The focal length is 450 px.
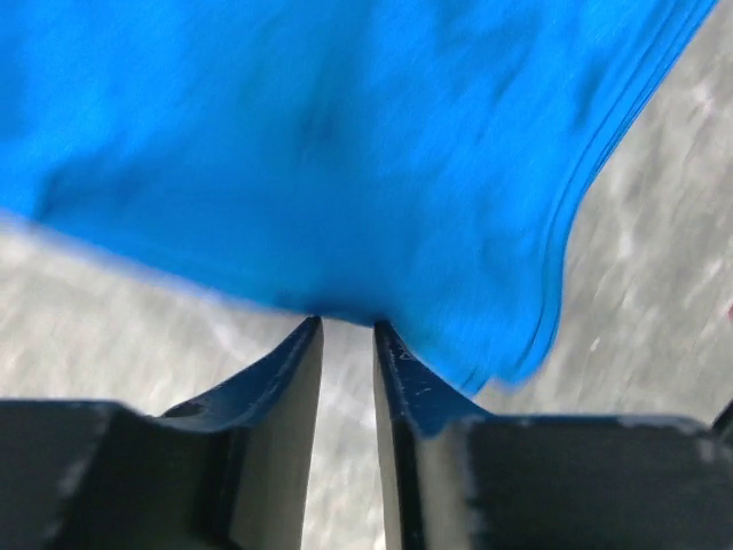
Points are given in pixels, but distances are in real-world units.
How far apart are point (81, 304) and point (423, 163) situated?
0.409 ft

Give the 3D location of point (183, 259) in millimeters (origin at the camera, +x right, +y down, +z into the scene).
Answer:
(-59, -6, 145)

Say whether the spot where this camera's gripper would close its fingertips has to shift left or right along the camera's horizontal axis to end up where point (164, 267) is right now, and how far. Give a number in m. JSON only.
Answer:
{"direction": "left", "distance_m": 0.060}

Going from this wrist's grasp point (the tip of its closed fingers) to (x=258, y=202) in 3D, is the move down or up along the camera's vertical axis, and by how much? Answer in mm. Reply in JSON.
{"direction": "up", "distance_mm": 41}

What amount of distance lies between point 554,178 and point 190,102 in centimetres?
11.3

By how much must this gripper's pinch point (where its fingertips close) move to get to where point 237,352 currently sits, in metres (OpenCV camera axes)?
(-0.041, 0.010, 0.017)

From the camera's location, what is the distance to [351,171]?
13.8 cm

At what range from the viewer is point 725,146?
0.149m

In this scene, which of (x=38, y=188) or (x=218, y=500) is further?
(x=38, y=188)

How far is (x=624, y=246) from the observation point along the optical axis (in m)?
0.162

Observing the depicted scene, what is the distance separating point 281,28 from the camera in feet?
0.399

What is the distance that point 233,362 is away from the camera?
0.168 m

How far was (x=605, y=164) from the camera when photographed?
14.8 cm

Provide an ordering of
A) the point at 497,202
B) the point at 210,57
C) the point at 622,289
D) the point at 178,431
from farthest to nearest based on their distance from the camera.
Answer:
the point at 622,289 → the point at 497,202 → the point at 210,57 → the point at 178,431

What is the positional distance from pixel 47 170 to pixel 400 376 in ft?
0.386

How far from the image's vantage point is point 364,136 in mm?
134

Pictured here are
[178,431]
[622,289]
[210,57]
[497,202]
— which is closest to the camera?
[178,431]

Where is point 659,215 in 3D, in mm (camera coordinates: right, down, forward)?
(105, -22, 158)

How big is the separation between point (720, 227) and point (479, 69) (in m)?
0.111

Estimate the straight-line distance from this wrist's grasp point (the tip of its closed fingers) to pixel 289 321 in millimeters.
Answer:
25

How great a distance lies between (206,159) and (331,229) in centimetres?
4.3

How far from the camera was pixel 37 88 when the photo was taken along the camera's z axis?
0.122 m

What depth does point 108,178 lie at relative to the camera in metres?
0.131

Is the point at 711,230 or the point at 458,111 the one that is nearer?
the point at 458,111

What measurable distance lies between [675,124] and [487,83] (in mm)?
67

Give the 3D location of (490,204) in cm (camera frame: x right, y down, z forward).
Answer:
(4.1, -2.4, 14.5)
